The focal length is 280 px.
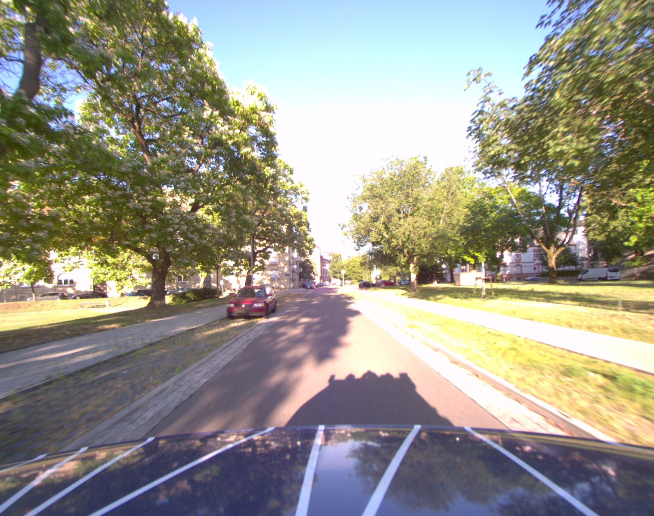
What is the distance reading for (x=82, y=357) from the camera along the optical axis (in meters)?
6.13

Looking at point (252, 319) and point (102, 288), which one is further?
point (102, 288)

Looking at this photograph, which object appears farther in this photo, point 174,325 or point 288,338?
point 174,325

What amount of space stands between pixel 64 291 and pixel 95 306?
21.2 meters

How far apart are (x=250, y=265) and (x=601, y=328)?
104 ft

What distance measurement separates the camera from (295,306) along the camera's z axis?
19.5m

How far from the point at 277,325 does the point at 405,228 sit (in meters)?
18.3

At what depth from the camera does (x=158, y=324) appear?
1115 cm

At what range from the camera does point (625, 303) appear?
11048 millimetres

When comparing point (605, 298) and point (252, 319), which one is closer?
point (252, 319)

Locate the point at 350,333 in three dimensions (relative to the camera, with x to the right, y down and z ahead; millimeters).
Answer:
(725, 2369, 8742)

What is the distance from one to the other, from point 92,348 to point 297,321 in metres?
6.75

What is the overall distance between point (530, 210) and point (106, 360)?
121 feet

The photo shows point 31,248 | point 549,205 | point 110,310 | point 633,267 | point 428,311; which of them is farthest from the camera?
point 633,267

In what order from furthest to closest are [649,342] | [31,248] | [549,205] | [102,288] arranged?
[102,288], [549,205], [31,248], [649,342]

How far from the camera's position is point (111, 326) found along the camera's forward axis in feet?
32.9

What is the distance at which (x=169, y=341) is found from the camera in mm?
7877

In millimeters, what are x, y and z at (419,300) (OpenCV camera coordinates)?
(6090, 2832, 18855)

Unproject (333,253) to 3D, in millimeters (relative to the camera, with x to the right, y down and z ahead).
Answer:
(1522, -1016, 78342)

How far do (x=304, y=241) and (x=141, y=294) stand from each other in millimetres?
30043

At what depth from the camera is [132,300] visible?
37.6 meters

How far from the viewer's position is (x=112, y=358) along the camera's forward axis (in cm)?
612

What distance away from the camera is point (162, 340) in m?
7.90
